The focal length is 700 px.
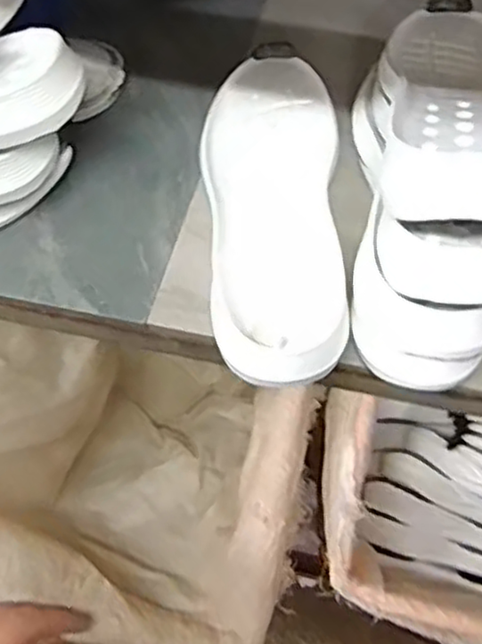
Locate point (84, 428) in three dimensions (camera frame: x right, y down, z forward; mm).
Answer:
(-230, 153, 1065)

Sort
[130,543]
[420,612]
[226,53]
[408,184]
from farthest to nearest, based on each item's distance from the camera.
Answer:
[130,543] > [420,612] > [226,53] > [408,184]

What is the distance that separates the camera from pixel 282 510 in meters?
0.822

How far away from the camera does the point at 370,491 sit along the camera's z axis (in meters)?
1.091

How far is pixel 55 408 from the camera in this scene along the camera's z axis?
94.0 centimetres

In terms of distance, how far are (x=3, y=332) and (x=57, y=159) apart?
1.399 feet

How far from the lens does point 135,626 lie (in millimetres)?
837

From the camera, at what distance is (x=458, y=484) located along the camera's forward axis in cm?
102.1

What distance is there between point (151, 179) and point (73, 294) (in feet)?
0.380

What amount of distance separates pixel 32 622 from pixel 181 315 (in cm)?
20.1

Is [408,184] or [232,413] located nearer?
[408,184]

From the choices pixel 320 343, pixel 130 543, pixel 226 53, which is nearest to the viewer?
pixel 320 343

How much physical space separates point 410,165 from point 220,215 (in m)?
0.187

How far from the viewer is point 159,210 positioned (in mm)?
539

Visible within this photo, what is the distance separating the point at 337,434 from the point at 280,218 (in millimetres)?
448

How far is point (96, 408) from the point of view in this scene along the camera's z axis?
106.5cm

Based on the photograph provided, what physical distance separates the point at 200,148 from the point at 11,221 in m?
0.156

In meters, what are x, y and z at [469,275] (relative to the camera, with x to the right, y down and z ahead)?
(0.123, -0.025, 0.368)

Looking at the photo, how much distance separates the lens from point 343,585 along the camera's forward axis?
814 millimetres

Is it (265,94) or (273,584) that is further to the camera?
(273,584)

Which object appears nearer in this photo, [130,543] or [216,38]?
[216,38]

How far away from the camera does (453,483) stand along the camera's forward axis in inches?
40.36

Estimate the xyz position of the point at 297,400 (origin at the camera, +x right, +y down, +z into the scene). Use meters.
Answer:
(0.066, 0.088, 0.821)
